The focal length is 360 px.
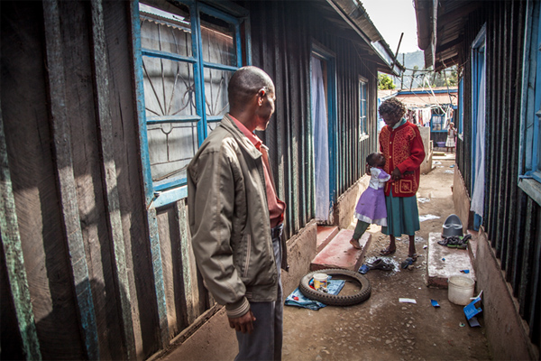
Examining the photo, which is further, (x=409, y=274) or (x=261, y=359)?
(x=409, y=274)

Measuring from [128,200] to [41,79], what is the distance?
801mm

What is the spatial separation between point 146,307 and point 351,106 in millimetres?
6413

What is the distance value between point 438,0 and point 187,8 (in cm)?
328

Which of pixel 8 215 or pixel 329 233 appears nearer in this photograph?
pixel 8 215

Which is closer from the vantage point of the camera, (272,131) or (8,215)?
(8,215)

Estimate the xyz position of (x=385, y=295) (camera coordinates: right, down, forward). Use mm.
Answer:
(1399, 1399, 4340)

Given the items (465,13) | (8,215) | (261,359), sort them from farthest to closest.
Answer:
(465,13) > (261,359) > (8,215)

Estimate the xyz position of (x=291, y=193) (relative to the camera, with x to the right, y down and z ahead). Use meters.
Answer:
(0.27, 0.17, 4.53)

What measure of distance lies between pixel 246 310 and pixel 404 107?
13.7ft

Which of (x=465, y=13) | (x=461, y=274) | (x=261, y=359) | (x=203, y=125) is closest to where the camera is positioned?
(x=261, y=359)

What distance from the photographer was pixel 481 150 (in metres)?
4.77

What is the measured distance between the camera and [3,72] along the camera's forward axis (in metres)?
1.51

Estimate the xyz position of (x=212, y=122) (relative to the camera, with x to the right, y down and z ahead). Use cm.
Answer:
(-49, -49, 301)

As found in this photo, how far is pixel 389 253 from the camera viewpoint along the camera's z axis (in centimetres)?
565

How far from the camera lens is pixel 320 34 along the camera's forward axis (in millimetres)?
5594

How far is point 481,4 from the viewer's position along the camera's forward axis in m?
4.70

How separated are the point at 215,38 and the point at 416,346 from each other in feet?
11.0

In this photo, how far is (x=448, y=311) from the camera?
3.92 meters

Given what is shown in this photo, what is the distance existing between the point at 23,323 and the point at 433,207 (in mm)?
9118

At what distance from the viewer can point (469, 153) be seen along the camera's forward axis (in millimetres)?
6402

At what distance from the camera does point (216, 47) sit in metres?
3.16

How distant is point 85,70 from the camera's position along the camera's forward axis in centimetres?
186
